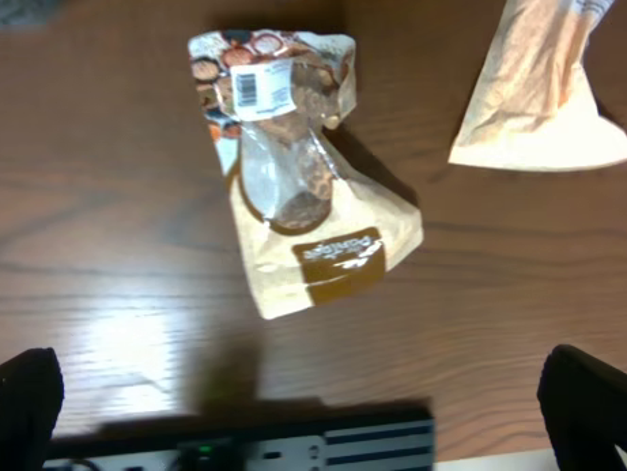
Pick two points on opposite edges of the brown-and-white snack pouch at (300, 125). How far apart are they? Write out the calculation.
Physical size ≈ 20.7 cm
Opposite edges: (276, 32), (346, 295)
Apparent size = √((346 − 276)² + (295 − 32)²) = 272 px
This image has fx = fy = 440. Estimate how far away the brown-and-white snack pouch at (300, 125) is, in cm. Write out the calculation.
Distance from the camera = focal length × physical size / apparent size = 440 × 20.7 / 272 = 33.5 cm
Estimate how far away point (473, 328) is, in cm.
40.6
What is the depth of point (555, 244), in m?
0.41
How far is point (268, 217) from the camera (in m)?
0.34
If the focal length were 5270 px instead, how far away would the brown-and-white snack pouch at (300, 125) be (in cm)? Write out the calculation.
Distance from the camera = focal length × physical size / apparent size = 5270 × 20.7 / 272 = 401.1 cm
